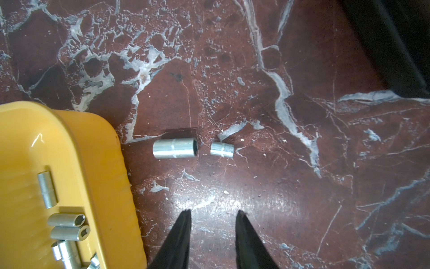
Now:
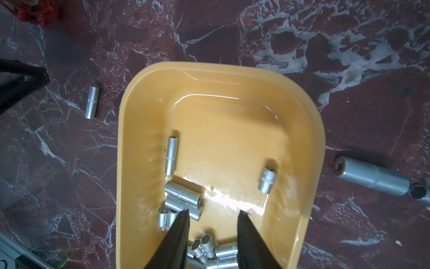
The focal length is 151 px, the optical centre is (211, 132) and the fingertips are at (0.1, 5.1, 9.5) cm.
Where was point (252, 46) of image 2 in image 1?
[74, 76]
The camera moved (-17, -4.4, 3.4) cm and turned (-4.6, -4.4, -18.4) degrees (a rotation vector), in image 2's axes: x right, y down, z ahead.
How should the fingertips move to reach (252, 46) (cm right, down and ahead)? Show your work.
In image 1: (74, 76)
Lens distortion: small
Without the rotation = (74, 76) rotated by (4.6, 4.4, 18.4) degrees = (114, 27)
Shift in x = 114 − 252 = -138 px
Pixels from centre = 114 − 211 = -97 px
Depth = (focal length × move right − pixels from centre × move ahead) ÷ shift = (151 × (-17) − (-97) × 3.4) ÷ (-138) = (-2567 − (-329.8)) ÷ (-138) = -2237.2 ÷ (-138) = 16.2 cm
Right of the camera ≈ 4.5 cm
Down from the camera ≈ -8.6 cm
Offset = (right, down, depth) − fingertips = (4.5, -8.6, 16.2) − (0.1, 5.1, 9.5) = (4.4, -13.7, 6.7) cm
Between the fingers? no
